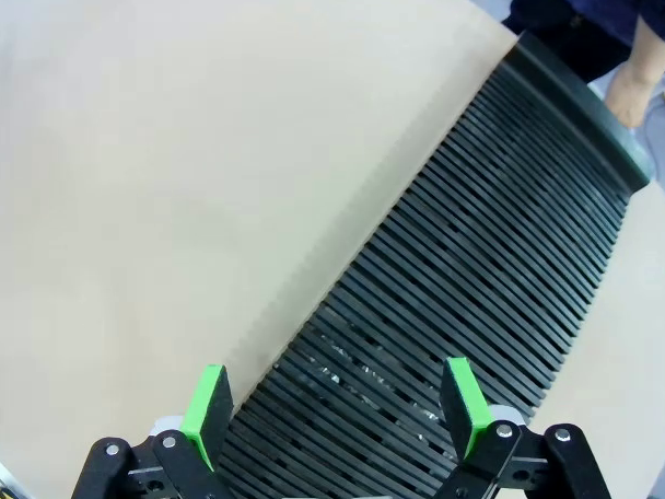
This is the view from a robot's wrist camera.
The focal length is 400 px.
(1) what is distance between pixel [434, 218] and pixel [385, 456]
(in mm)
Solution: 158 millimetres.
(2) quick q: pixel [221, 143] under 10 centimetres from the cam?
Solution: No.
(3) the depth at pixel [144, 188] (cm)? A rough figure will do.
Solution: 25 centimetres.
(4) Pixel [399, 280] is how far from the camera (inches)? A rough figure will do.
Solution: 10 inches.
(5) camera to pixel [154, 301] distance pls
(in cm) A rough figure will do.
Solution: 24 centimetres.
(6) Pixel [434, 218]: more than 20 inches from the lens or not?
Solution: No.
